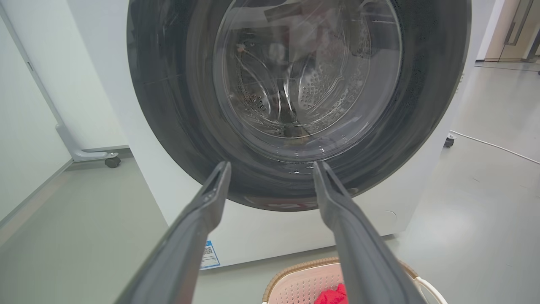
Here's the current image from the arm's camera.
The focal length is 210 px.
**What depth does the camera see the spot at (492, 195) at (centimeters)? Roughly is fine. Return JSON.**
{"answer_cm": 74}

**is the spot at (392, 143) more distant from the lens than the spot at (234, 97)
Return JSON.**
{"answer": true}

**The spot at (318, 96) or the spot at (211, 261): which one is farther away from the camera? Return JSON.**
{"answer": "spot at (211, 261)"}

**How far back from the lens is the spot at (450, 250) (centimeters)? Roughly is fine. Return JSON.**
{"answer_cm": 58}

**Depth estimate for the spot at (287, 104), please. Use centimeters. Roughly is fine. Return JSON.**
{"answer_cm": 39}

